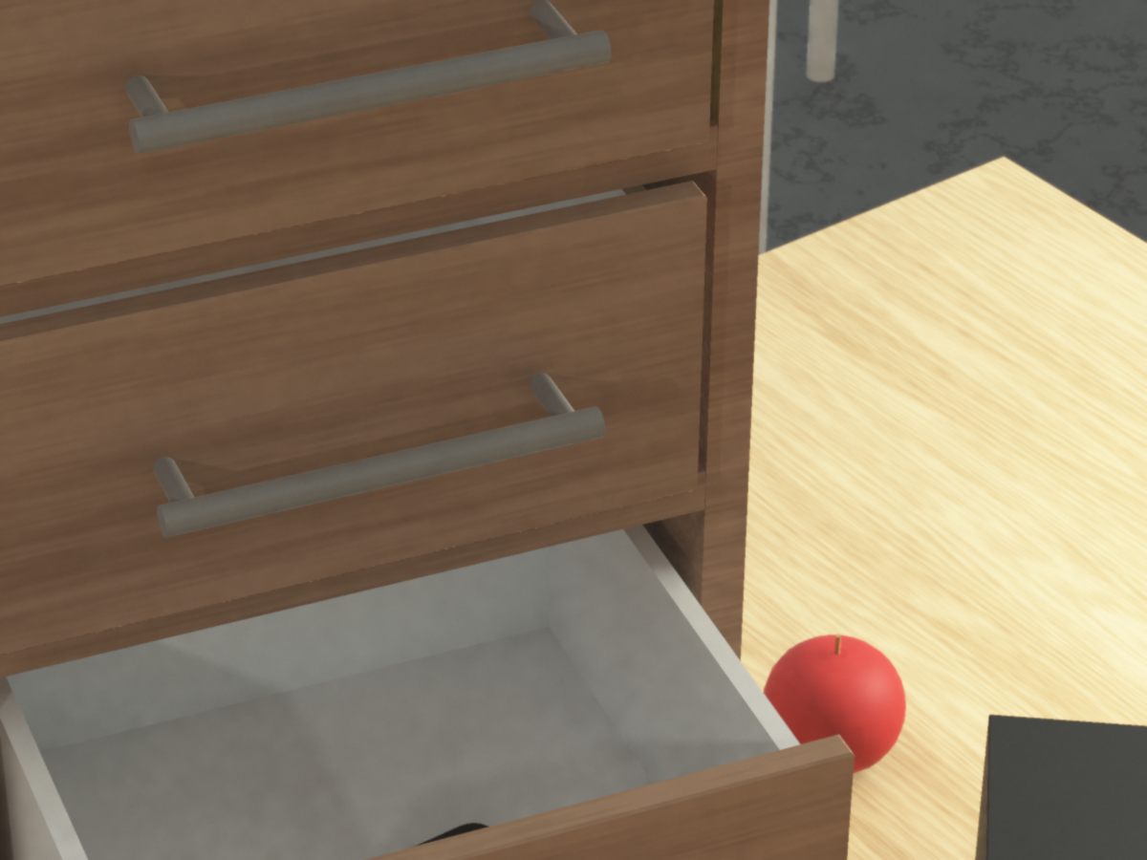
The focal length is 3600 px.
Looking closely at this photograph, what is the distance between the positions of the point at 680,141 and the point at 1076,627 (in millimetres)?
608

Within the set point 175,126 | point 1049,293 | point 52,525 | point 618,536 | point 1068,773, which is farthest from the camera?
point 1049,293

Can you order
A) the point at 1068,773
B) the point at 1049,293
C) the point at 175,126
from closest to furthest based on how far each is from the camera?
the point at 175,126 < the point at 1068,773 < the point at 1049,293

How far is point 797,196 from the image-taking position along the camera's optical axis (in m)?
3.406

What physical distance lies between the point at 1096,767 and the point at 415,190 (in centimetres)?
48.8

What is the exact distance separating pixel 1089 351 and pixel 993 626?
0.844 feet

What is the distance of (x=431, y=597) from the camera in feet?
4.783

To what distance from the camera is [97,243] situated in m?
1.163

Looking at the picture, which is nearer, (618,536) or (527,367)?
(527,367)

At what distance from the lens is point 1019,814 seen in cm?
150.9

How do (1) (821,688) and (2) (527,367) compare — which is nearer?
(2) (527,367)

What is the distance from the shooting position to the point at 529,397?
4.157 feet

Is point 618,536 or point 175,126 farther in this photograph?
point 618,536

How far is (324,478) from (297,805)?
0.754 feet

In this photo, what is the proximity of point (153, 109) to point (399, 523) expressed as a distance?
8.53 inches

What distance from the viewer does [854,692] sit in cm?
163.7

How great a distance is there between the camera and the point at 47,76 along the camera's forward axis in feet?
3.684

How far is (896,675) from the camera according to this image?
165.7 centimetres

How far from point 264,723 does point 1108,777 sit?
0.364 m

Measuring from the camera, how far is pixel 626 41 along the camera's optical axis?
1201 mm

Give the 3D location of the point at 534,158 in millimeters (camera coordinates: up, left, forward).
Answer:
(92, 13, 1212)

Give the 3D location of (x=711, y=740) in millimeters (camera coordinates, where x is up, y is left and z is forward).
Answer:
(-115, -51, 1335)

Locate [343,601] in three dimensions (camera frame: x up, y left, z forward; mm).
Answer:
(-69, 92, 1441)
